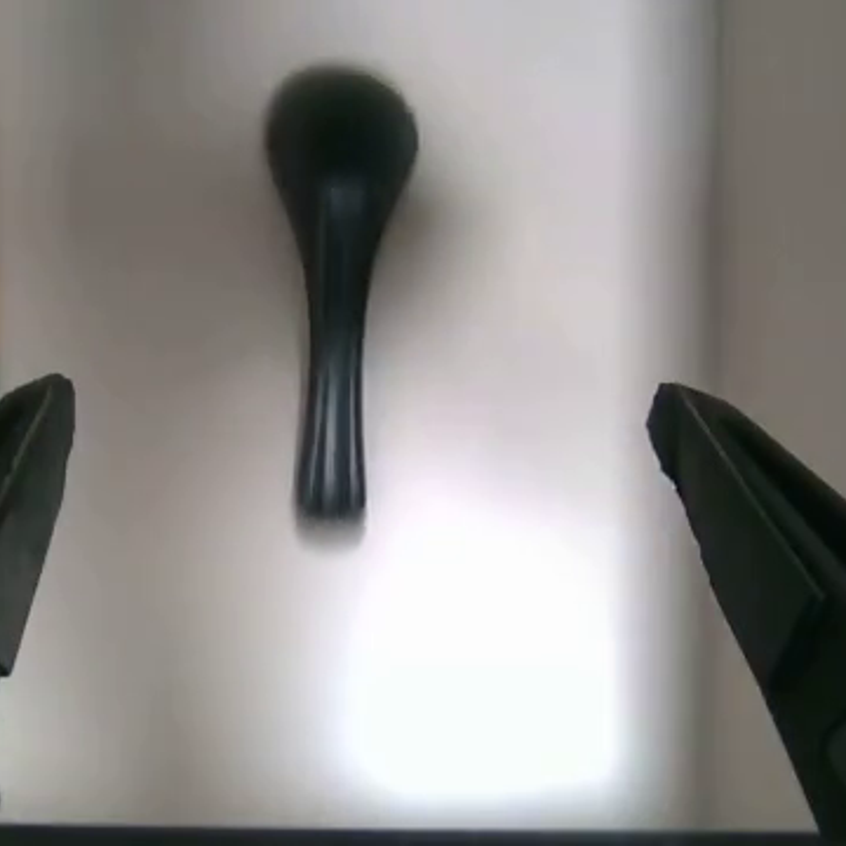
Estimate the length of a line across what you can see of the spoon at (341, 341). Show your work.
Real span ≈ 14.0 cm
Edges: (341, 69), (341, 532)
Apparent span = 532 - 69 = 463 px
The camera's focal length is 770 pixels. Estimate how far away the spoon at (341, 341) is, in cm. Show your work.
Distance = focal length × real span / apparent span = 770 × 14.0 / 463 = 23.3 cm
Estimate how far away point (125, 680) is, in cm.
24.4
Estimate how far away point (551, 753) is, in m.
0.254
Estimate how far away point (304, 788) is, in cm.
25.0
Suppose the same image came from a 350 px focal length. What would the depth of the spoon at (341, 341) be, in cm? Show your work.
Distance = focal length × real span / apparent span = 350 × 14.0 / 463 = 10.6 cm
